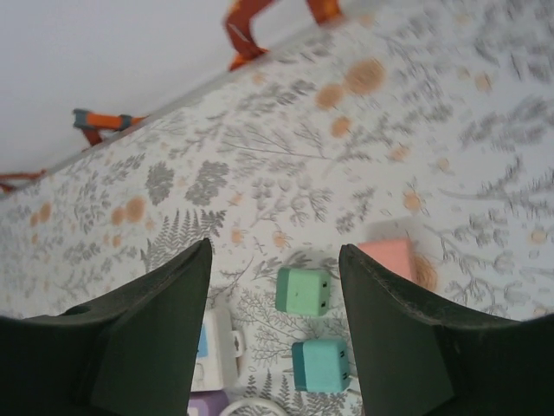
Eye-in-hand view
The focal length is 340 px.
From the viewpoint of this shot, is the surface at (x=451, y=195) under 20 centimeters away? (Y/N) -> N.
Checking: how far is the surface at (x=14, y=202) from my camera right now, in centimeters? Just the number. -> 70.5
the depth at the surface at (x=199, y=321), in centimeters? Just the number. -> 12.6
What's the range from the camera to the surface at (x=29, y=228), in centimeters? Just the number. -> 65.3
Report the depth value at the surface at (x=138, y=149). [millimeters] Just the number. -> 517
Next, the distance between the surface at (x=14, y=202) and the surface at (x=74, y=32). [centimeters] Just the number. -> 49.1
